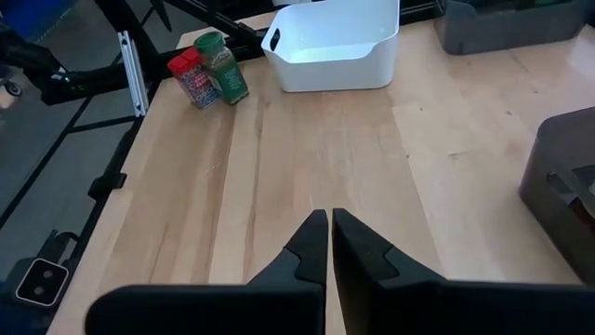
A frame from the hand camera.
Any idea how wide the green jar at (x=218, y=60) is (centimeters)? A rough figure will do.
5
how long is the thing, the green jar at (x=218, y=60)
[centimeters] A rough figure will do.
11
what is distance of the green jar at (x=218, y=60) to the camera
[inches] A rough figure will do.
18
